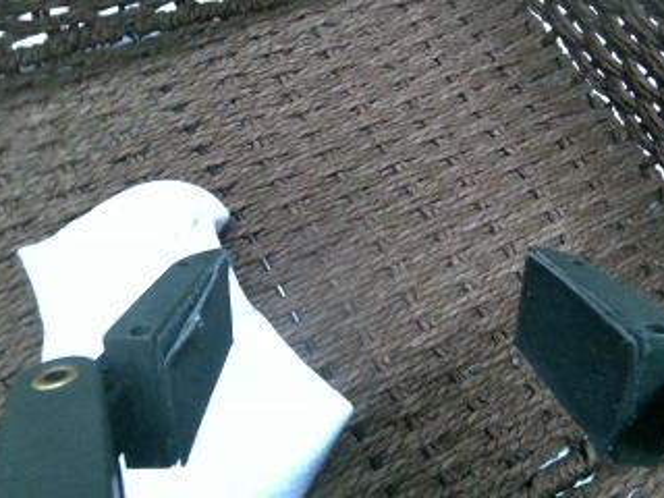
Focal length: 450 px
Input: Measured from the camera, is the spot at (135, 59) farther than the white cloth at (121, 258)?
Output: yes
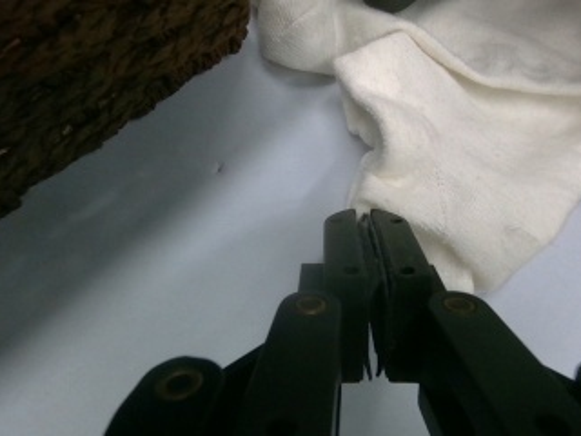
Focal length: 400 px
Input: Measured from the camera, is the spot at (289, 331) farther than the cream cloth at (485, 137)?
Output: no
